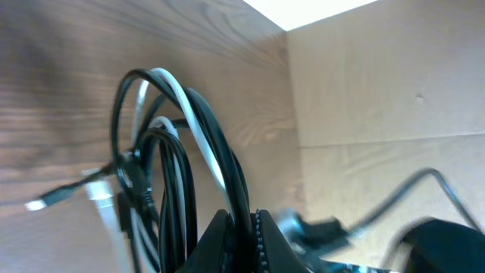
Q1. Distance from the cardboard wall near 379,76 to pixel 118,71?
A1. About 70.4 centimeters.

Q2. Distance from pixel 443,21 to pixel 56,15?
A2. About 82.6 centimeters.

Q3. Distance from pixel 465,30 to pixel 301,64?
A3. About 42.5 centimeters.

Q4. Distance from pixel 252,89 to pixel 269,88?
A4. About 11.0 centimeters.

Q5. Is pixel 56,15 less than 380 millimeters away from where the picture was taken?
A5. Yes.

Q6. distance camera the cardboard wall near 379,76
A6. About 72.4 centimeters.

